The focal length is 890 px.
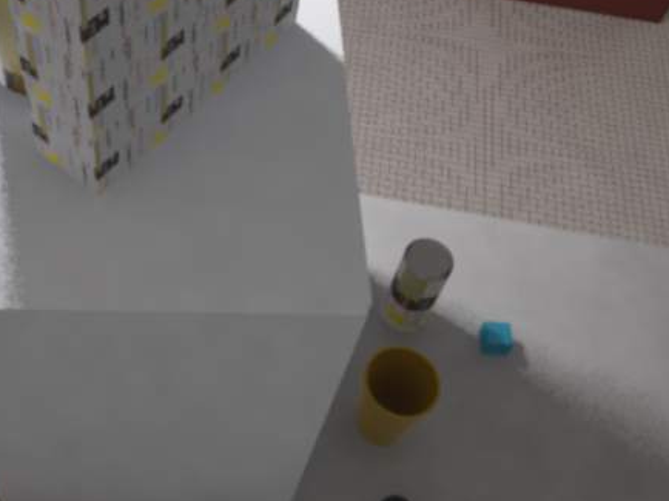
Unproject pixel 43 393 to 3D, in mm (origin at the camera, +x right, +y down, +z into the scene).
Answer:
(-203, 100, 613)

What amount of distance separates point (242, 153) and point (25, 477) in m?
0.38

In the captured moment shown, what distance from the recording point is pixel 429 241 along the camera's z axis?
0.97m

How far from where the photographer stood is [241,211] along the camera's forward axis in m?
0.56

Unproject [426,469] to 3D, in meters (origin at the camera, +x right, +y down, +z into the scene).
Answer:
(0.094, 0.229, 0.981)

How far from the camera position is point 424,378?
93.5 centimetres

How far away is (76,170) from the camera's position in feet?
1.79

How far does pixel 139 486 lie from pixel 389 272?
0.42 meters

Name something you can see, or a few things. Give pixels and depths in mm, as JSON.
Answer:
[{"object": "cube", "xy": [495, 338], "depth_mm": 1042}, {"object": "can", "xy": [416, 285], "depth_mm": 960}]

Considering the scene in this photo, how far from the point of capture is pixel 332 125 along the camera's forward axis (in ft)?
2.00

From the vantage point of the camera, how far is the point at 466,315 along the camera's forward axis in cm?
108.4

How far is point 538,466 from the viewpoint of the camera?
39.53 inches

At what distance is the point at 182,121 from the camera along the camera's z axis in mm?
590
